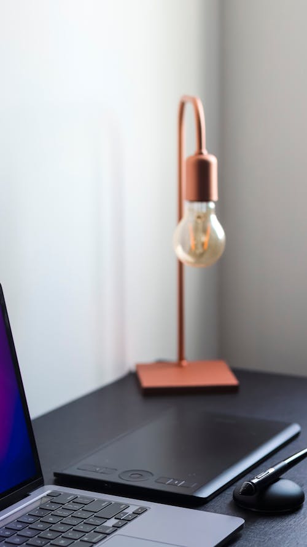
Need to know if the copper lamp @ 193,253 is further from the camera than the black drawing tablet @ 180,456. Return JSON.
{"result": true}
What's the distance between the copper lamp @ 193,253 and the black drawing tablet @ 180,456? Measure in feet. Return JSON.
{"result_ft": 1.0}
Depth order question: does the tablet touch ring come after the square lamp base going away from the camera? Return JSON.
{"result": false}
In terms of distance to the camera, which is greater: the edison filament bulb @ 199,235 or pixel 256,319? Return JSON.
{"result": "pixel 256,319"}
